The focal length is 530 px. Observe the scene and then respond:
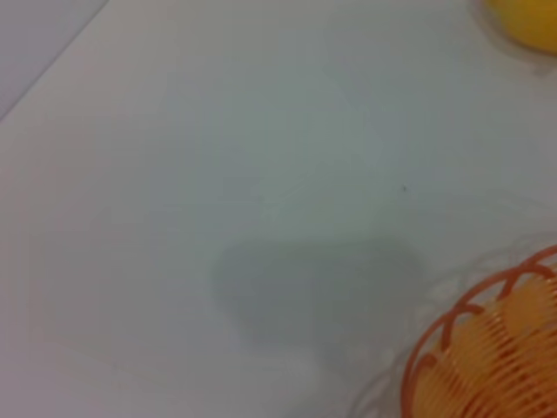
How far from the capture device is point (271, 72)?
37.2 centimetres

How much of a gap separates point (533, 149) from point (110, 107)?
0.274 meters

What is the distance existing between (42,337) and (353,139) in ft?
0.693

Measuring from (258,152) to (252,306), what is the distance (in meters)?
0.103

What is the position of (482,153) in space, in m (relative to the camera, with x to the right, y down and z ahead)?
(0.122, -0.034, 0.311)

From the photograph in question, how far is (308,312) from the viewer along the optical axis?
0.273m

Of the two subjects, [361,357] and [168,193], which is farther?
[168,193]

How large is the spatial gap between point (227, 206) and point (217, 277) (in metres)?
0.046

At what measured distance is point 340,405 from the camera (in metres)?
0.246

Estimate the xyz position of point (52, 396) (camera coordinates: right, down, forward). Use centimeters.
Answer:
(-11.0, 9.3, 26.7)

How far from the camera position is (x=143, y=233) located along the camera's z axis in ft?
1.029

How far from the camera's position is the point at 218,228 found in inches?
12.14

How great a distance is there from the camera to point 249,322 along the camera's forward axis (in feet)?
0.899

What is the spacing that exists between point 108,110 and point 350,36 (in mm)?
179

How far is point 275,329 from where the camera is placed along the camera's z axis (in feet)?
0.887

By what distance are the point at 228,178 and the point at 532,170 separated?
0.574ft

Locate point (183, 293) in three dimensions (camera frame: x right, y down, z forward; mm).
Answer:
(-49, 45, 289)

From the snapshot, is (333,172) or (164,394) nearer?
(164,394)

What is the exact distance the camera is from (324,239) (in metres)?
0.295

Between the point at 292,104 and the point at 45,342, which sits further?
the point at 292,104

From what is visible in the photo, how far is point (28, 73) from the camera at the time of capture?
0.379 meters
